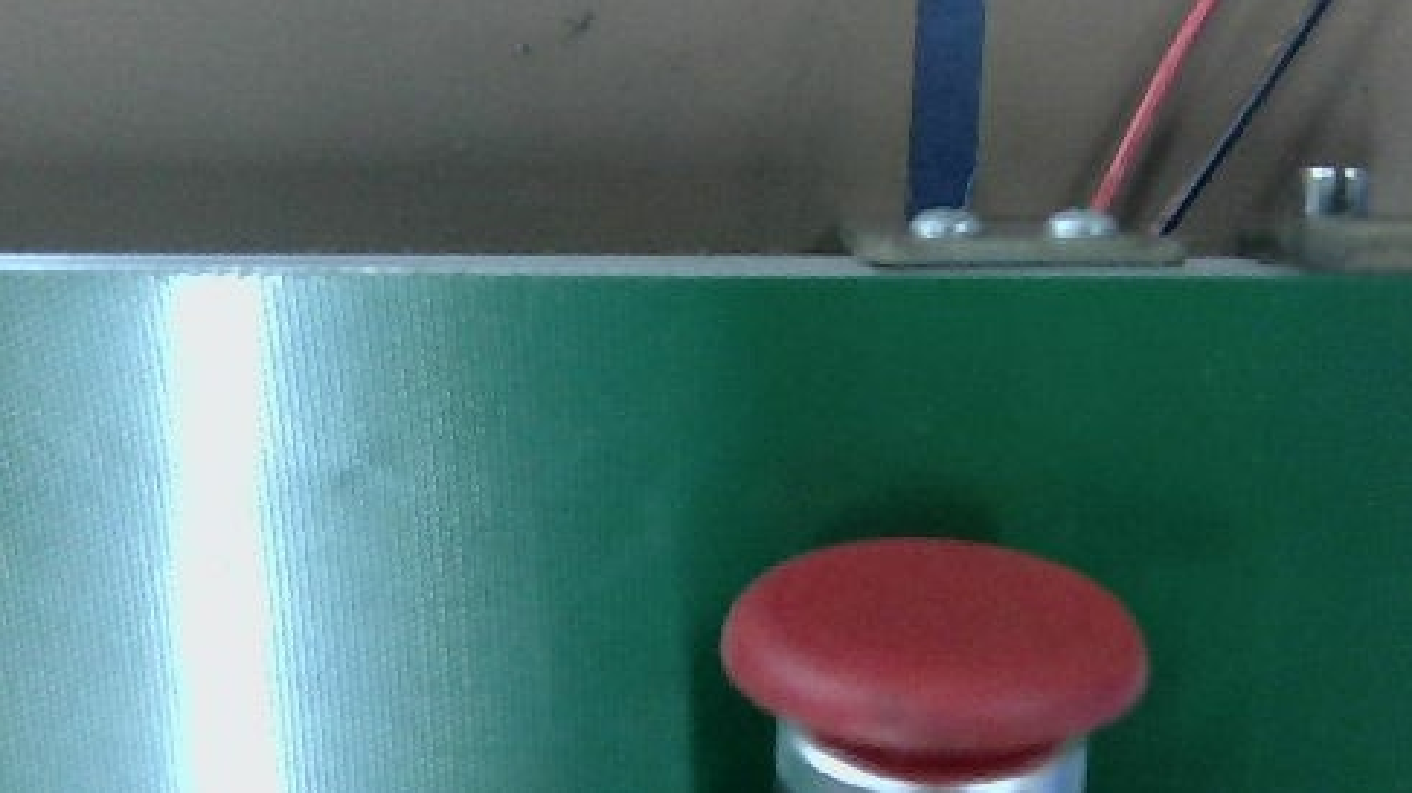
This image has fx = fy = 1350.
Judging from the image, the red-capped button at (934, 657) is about 0.04 m long.
